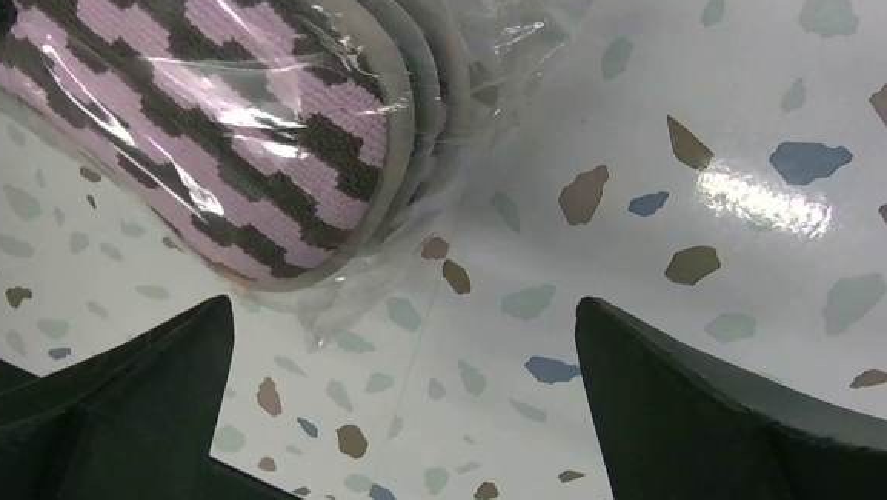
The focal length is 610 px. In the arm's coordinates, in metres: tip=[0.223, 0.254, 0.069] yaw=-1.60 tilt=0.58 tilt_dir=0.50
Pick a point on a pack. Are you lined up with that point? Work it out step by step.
Pack: at (166, 63)
Going straight down, the gripper lands at: (461, 228)
Offset right in the image ≈ -0.058 m
Offset up in the image ≈ 0.058 m
Image right, in the arm's axes = (cos(yaw), sin(yaw)) = (cos(-1.60), sin(-1.60)) = (-0.029, -1.000)
Image up, in the arm's axes = (-sin(yaw), cos(yaw)) = (1.000, -0.029)
Move = offset right · image right + offset up · image up = -0.058 · (-0.029, -1.000) + 0.058 · (1.000, -0.029) = (0.060, 0.056) m
Target = tip + move = (0.223, 0.254) + (0.060, 0.056) = (0.283, 0.310) m
Distance to move = √(0.060² + 0.056²) = 0.082 m
Lined up (within 0.02 m)? 0.082 ≥ 0.02, so no
